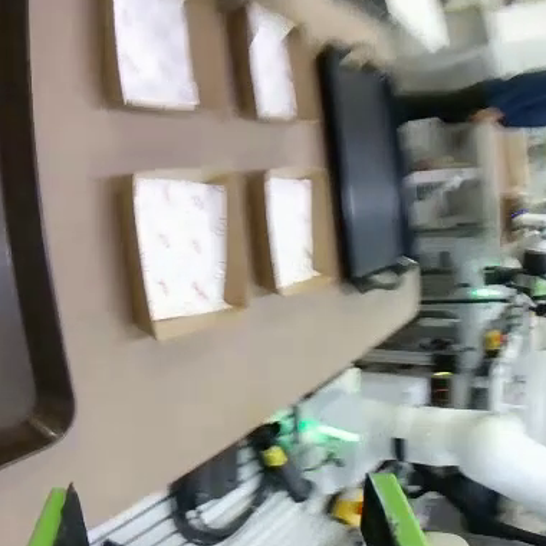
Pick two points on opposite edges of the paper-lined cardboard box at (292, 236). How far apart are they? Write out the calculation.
Physical size ≈ 15.6 cm
Endpoints: (285, 168), (298, 292)
Size in pixels = √((298 − 285)² + (292 − 168)²) = 125 px
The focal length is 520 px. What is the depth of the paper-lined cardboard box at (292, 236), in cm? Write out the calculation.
Depth = focal length × physical size ÷ size in pixels = 520 × 15.6 ÷ 125 = 64.9 cm
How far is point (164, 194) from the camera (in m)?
0.479
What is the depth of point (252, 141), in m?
0.599
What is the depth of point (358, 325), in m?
0.845
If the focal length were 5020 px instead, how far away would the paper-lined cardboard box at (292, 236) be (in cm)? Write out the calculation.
Depth = focal length × physical size ÷ size in pixels = 5020 × 15.6 ÷ 125 = 626.5 cm
